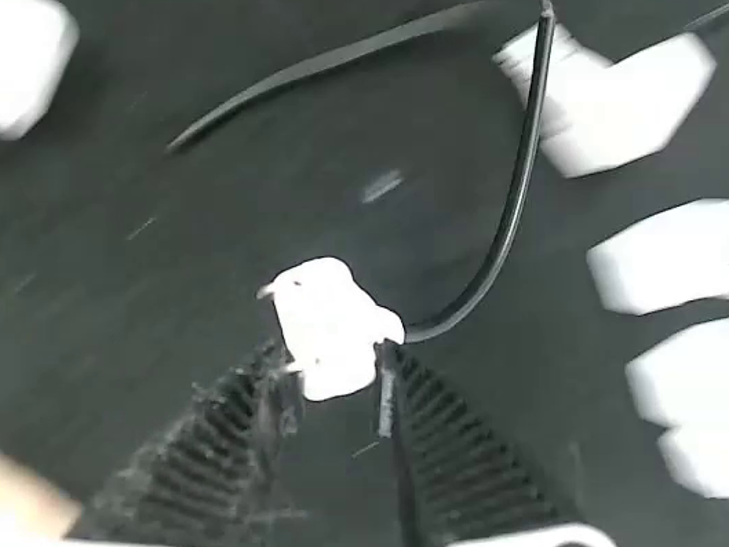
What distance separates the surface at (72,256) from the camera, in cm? The camera is 18.6 cm from the surface at (72,256).
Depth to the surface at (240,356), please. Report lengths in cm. The depth is 20.8 cm.
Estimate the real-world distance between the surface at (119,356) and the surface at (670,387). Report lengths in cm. It comes to 23.4 cm.
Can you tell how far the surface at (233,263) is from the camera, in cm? It's roughly 20.3 cm from the lens.
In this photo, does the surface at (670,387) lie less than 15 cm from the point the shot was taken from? no
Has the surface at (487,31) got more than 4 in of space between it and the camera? yes
